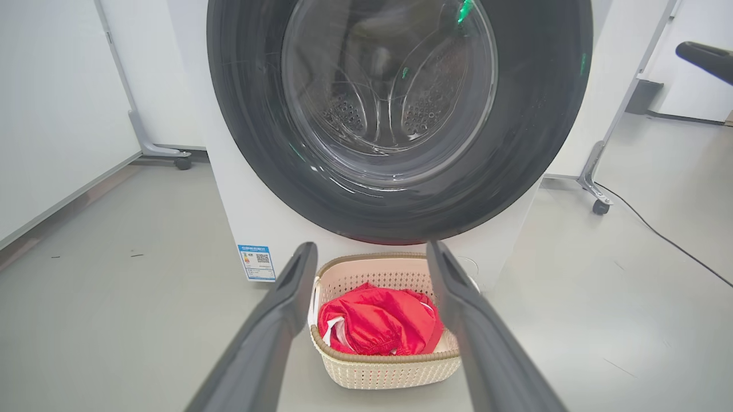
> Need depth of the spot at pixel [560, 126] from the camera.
33.5 centimetres.
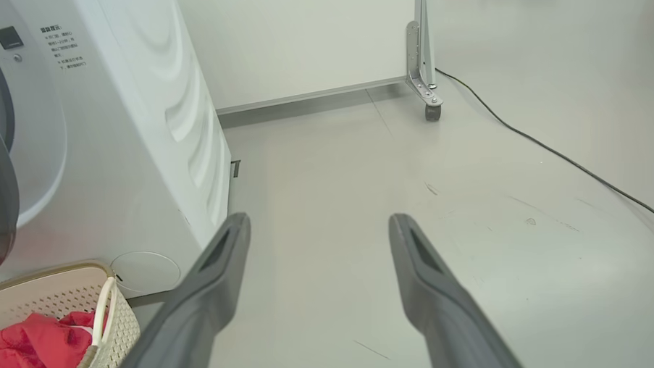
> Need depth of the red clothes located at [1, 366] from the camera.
48.3 centimetres.
